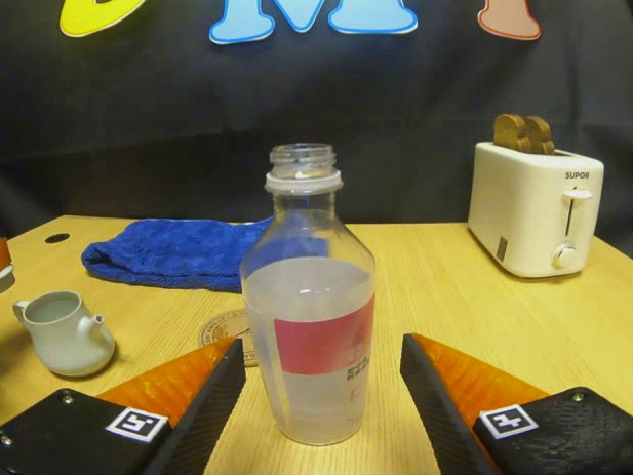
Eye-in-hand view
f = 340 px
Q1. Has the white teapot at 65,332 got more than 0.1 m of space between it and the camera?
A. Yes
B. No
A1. A.

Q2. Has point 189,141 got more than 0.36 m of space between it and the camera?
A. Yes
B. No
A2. A.

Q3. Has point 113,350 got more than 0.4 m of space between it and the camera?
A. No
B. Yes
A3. A.

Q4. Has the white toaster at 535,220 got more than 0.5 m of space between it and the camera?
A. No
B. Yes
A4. A.

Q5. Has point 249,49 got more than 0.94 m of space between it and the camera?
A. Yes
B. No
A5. B.

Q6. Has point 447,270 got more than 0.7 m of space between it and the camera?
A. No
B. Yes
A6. A.

